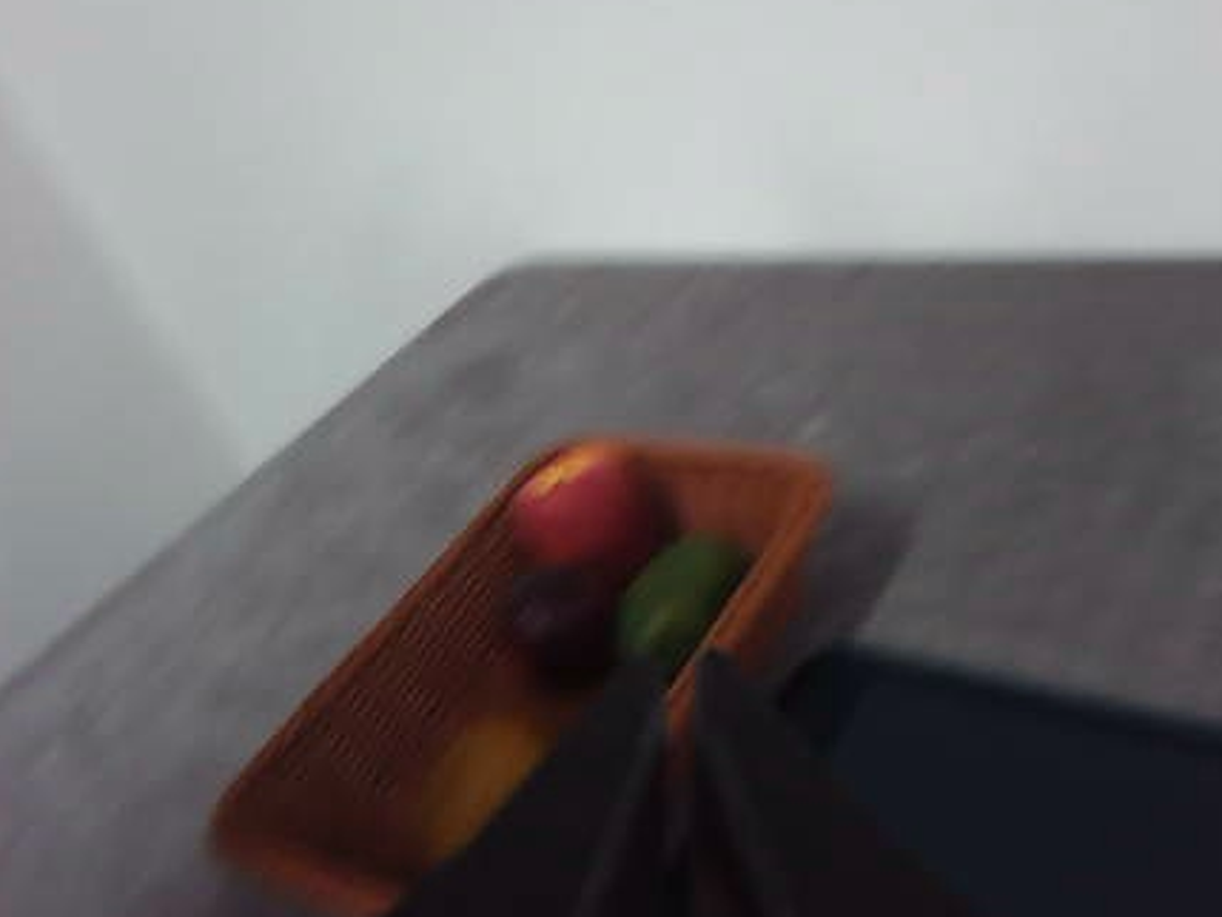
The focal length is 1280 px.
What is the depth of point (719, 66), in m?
0.89
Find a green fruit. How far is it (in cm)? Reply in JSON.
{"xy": [670, 605], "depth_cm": 58.1}
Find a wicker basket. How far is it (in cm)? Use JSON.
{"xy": [317, 818], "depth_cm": 59.0}
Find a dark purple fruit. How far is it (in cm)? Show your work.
Location: (565, 608)
Edges: (562, 568), (562, 682)
Size in the image = 682 - 568 = 114 px
True size: about 5.3 cm
Depth = focal length * true size / size in the image = 1280 * 5.3 / 114 = 59.5 cm
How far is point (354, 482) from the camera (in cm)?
88.9
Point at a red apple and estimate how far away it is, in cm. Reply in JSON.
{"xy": [588, 508], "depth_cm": 64.2}
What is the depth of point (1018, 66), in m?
0.78
